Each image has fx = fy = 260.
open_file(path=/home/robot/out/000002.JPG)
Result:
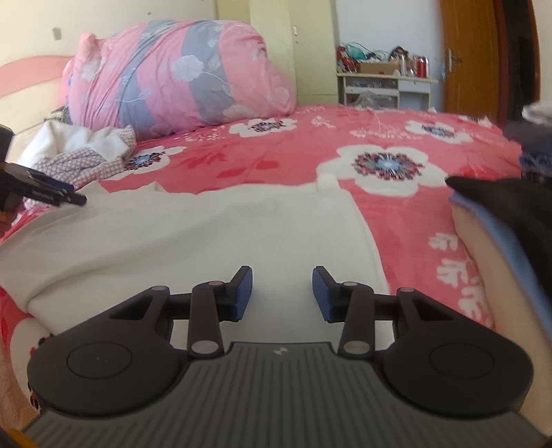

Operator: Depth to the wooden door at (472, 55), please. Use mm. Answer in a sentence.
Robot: I'd say 1435 millimetres.
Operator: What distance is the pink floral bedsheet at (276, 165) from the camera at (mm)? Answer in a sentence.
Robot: The pink floral bedsheet at (276, 165) sits about 477 millimetres away.
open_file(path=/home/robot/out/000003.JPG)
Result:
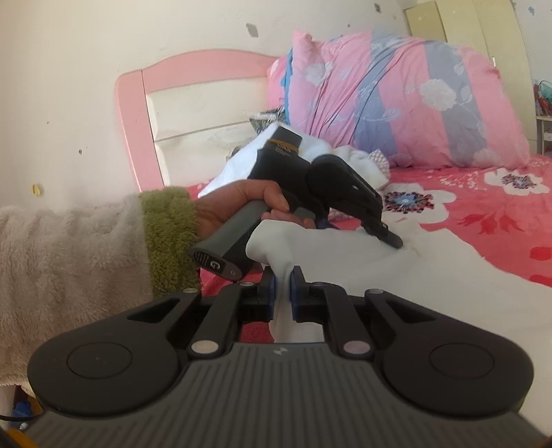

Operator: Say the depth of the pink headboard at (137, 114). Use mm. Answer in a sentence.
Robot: I'd estimate 795 millimetres.
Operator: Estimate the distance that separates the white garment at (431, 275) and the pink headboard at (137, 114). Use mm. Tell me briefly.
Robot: roughly 983 millimetres
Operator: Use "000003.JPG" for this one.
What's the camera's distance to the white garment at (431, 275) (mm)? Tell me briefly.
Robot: 231 millimetres or so.
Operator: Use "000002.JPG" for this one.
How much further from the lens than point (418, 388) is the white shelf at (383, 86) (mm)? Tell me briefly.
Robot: About 1792 millimetres.
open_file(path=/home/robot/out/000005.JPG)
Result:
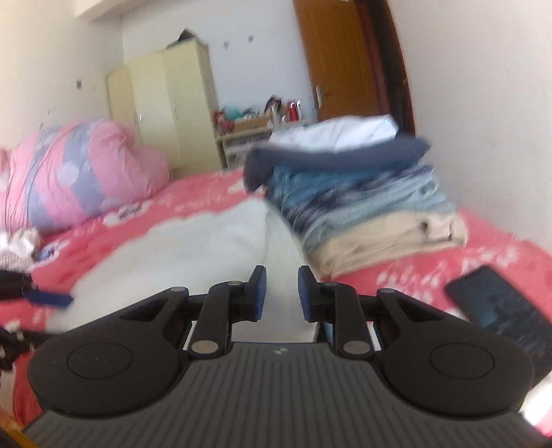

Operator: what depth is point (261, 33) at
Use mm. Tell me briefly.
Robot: 2206 millimetres, roughly.
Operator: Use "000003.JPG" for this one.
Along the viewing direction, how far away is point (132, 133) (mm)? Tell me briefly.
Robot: Around 797 millimetres.
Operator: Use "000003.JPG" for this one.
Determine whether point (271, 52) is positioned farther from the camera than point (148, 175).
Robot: yes
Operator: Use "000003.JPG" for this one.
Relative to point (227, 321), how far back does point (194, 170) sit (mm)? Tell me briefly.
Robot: Close to 832 millimetres.
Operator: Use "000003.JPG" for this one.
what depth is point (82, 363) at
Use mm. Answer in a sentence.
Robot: The depth is 40 millimetres.
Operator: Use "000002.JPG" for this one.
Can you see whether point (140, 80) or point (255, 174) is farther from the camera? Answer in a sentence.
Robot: I think point (140, 80).
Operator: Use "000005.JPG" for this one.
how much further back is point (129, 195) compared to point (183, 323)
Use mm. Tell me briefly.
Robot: 939 millimetres farther.
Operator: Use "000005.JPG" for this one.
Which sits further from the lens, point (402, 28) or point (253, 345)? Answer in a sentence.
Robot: My answer is point (402, 28).
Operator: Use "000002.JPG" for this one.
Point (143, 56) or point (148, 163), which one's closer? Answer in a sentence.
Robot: That's point (148, 163).
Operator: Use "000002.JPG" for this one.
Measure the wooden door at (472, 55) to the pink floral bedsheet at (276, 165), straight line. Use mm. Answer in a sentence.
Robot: That's roughly 2310 millimetres.
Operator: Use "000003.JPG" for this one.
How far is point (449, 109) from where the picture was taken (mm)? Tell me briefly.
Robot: Around 599 millimetres.
